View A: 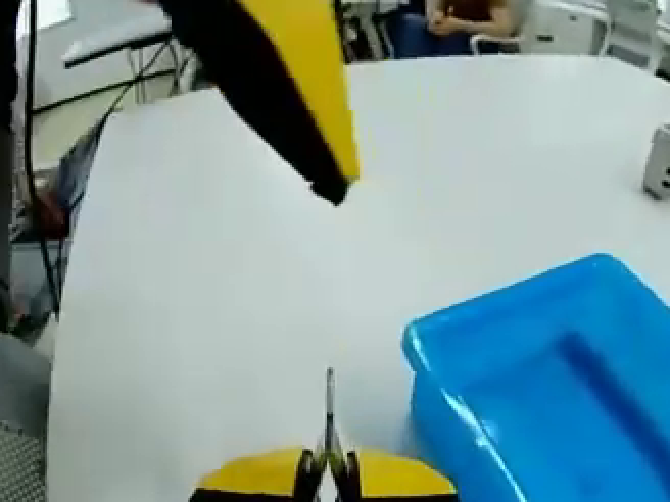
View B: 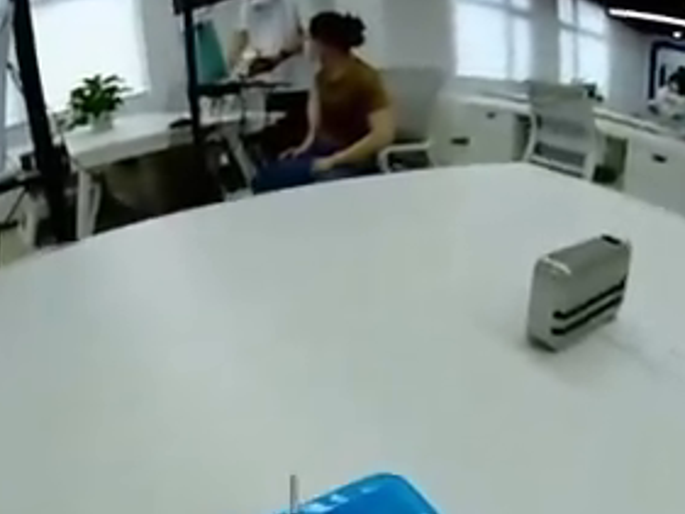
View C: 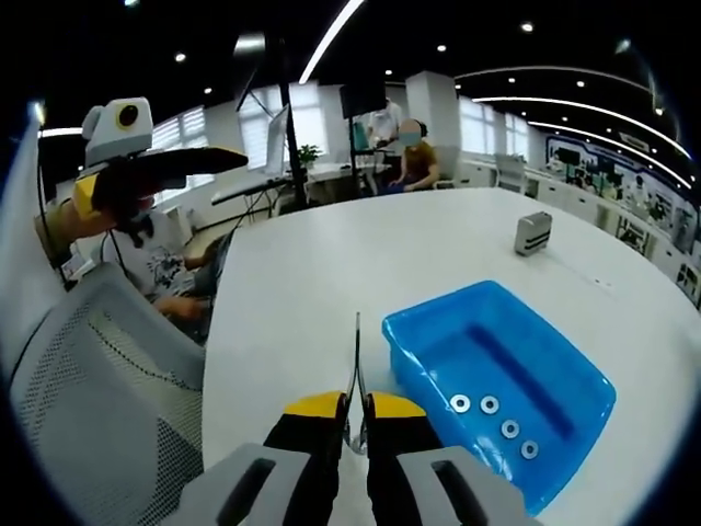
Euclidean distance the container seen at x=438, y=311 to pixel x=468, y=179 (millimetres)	3246
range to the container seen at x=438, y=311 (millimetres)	178
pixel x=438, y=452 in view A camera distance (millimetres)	160
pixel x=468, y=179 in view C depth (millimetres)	2676
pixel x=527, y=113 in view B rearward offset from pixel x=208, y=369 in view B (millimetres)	2368
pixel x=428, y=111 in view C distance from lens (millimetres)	2704
